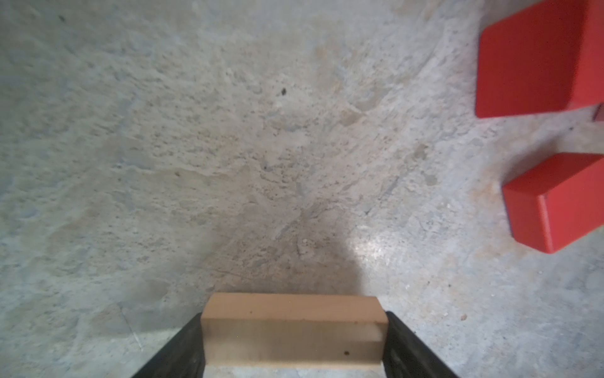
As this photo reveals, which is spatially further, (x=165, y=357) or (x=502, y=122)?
(x=502, y=122)

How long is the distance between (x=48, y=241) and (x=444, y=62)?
0.531ft

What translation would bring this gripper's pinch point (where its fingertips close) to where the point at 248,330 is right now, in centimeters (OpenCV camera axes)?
(-1.6, -0.5, -1.4)

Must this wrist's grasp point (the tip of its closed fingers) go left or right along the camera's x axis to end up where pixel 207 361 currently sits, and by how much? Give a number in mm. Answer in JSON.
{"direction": "left", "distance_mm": 33}

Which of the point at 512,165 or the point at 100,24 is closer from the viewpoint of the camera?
the point at 100,24

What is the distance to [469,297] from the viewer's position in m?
0.114

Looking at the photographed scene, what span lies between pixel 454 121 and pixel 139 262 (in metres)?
0.139

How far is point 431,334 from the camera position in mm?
118

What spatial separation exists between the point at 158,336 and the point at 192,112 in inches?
3.68

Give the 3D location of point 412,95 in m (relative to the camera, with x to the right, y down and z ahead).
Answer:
(0.046, -0.037, 0.081)

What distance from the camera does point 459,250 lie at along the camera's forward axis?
0.104 metres

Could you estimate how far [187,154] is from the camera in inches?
3.05

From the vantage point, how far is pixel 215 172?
8.0 centimetres

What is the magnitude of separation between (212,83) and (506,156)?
125mm

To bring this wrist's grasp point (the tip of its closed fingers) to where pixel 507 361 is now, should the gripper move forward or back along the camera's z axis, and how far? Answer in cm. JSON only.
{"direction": "forward", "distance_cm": 3.9}

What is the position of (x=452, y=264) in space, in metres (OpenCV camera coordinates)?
(0.080, 0.031, 0.106)

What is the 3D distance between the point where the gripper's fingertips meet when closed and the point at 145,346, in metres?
0.069

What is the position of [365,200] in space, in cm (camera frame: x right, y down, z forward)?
(3.0, 0.1, 9.1)

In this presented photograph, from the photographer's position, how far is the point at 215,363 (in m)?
0.084

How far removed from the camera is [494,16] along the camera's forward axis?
77mm

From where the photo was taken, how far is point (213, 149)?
7.8 cm

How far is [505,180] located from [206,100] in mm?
131

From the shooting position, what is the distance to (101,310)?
0.296 ft

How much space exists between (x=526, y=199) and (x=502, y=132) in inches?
1.10
